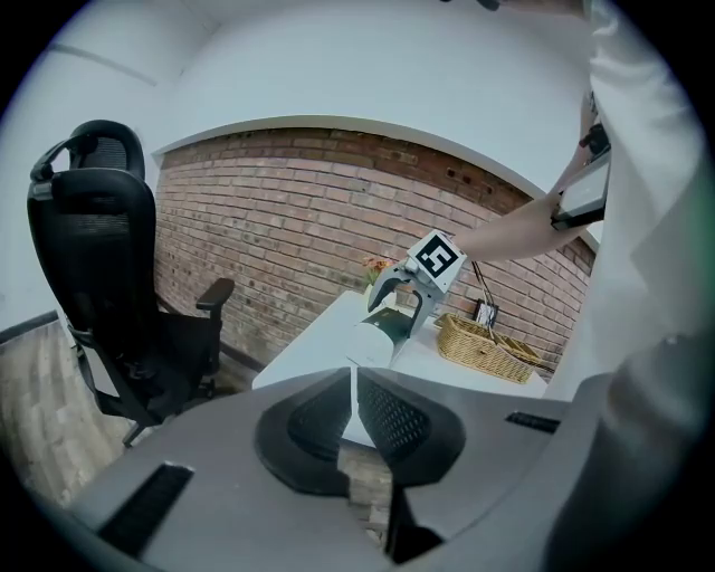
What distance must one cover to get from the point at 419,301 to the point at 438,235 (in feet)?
0.42

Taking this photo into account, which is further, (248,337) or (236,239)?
(248,337)

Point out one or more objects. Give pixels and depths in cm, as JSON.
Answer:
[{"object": "basket", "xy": [486, 345], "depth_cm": 35.4}]

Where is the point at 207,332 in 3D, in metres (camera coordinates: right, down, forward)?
(-0.635, 0.196, 0.570)

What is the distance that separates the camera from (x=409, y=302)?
28.78 inches

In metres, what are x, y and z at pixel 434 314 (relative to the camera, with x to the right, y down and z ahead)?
(0.357, 0.128, 0.725)

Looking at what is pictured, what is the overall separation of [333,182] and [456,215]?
21.65 inches

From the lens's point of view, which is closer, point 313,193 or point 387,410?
point 387,410

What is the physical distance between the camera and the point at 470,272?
2.163 ft

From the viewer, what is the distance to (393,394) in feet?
0.23

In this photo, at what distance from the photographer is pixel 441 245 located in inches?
9.71

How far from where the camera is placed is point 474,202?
59.6 centimetres

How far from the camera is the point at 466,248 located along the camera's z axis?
0.32 m

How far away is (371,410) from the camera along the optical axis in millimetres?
89

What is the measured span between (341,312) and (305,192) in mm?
576

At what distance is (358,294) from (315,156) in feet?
2.20

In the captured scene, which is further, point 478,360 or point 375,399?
point 478,360

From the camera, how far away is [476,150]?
432mm
